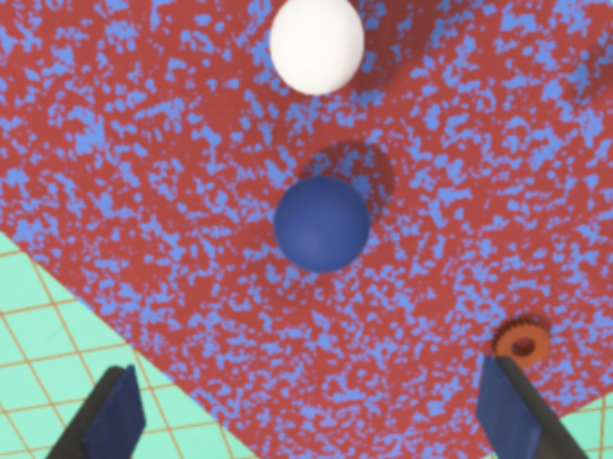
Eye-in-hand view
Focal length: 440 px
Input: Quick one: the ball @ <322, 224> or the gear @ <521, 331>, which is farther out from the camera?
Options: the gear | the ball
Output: the gear
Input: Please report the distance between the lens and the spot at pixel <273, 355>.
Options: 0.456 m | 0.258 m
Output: 0.258 m
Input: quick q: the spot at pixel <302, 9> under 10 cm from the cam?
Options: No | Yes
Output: No
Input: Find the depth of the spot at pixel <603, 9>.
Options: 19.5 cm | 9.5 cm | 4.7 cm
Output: 19.5 cm
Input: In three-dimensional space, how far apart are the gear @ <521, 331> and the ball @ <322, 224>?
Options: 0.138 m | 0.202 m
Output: 0.138 m
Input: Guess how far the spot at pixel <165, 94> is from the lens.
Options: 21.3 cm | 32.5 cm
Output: 21.3 cm
